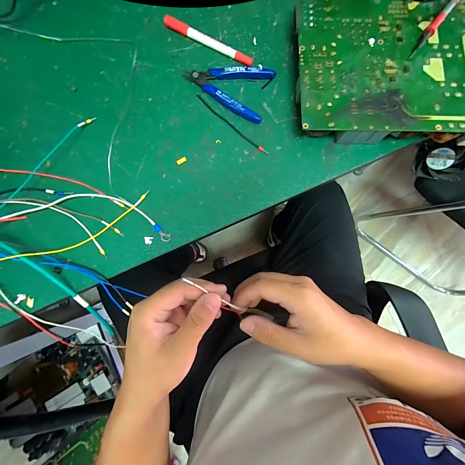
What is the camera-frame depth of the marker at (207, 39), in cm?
32.6
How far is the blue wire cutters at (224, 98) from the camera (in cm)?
32.0
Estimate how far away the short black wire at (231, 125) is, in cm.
31.8
